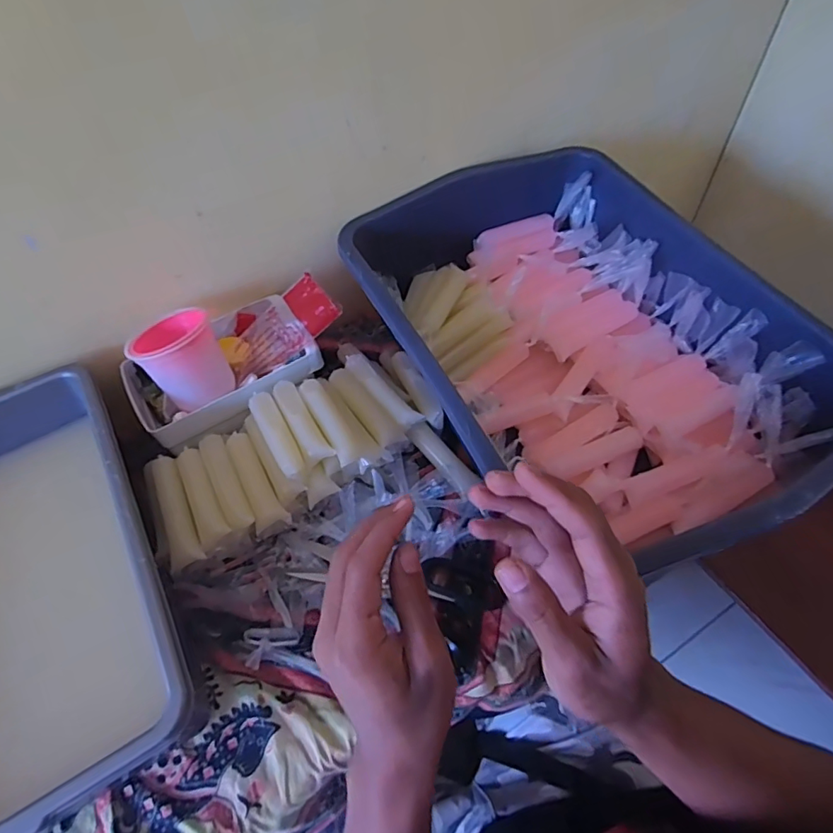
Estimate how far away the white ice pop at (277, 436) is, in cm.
52.5
